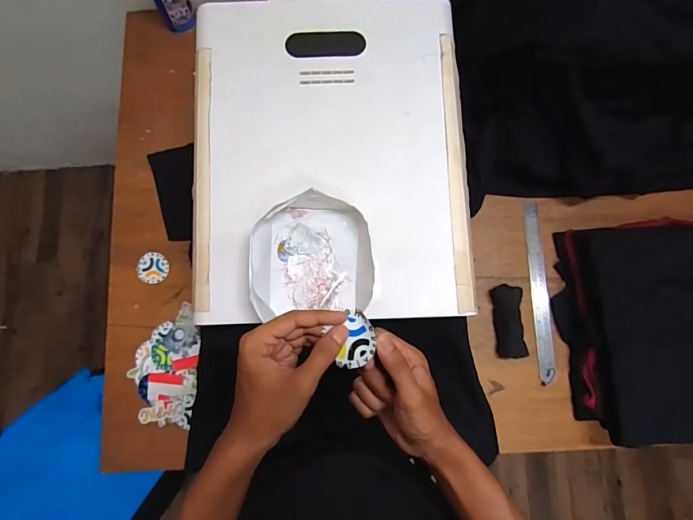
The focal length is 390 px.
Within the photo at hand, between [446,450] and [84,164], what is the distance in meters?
1.94

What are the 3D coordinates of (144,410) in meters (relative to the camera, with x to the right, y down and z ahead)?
(-0.347, 0.258, 0.641)

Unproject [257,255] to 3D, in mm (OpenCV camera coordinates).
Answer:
(-117, -5, 504)

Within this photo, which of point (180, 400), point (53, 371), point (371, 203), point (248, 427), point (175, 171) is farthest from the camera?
point (53, 371)

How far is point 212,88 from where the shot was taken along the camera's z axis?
1.927 feet

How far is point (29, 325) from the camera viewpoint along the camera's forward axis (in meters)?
1.44

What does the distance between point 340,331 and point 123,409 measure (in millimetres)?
509

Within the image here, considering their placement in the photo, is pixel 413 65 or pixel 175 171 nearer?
pixel 413 65

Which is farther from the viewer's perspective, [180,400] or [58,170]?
[58,170]

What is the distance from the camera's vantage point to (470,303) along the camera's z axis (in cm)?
55.1

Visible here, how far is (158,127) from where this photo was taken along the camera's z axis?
751 millimetres

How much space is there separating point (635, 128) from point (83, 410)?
120.1 centimetres

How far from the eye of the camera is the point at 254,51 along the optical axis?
599 mm

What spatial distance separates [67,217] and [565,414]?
1873mm

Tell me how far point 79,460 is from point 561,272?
1.09m

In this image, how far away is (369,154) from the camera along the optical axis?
1.935 feet

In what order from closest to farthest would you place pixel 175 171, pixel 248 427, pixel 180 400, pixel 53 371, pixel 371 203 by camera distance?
pixel 248 427, pixel 371 203, pixel 180 400, pixel 175 171, pixel 53 371

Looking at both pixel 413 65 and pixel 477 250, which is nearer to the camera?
pixel 413 65

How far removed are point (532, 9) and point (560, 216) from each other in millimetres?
355

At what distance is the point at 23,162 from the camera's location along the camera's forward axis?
1598 mm

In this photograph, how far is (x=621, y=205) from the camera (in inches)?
30.43

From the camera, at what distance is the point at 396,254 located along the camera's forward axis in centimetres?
56.1

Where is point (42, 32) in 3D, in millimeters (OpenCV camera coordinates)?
(-1229, -917, 1533)
